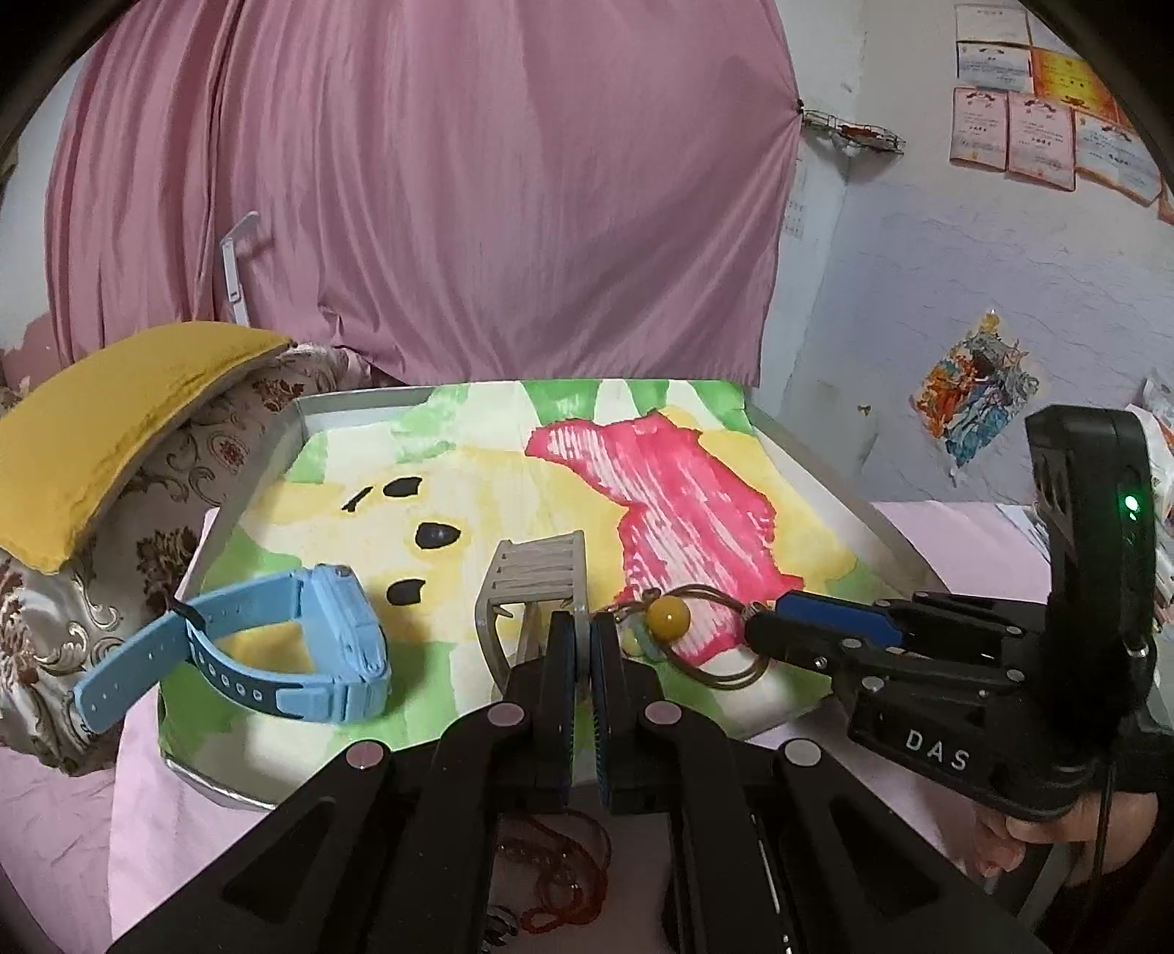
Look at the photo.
Can the hand, opened 0.03m, get around the yellow bead at column 666, row 617?
Answer: yes
Please report the distance between the lens and the white clip. (in meters) A rough figure will do. Answer in a sentence.
Answer: That's 0.76m.
